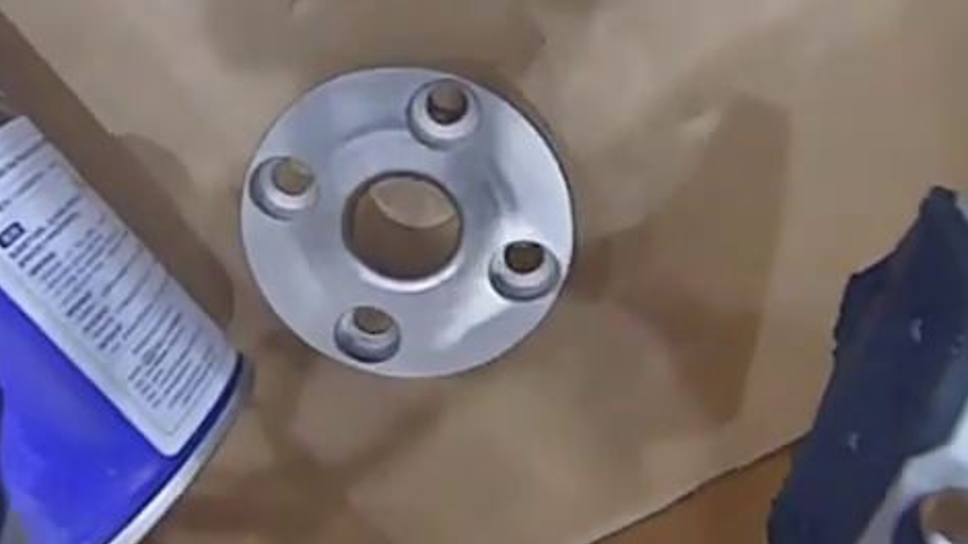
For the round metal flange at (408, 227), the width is 2.2 inches.
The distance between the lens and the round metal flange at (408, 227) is 6.9 inches.
